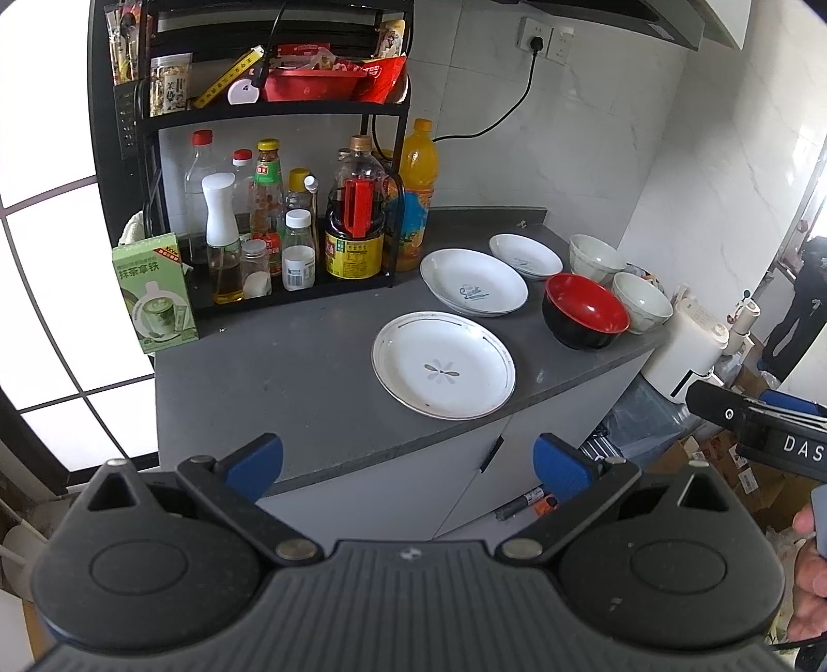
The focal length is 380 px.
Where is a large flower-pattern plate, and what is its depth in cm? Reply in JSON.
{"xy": [443, 365], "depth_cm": 55.8}
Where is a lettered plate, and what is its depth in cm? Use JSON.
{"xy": [473, 282], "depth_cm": 73.9}
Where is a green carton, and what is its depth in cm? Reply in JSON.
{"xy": [155, 292], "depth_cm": 43.3}
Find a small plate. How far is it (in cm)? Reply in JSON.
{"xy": [525, 255], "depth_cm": 86.7}
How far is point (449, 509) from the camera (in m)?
0.83
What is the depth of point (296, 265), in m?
0.59
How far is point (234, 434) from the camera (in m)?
0.43
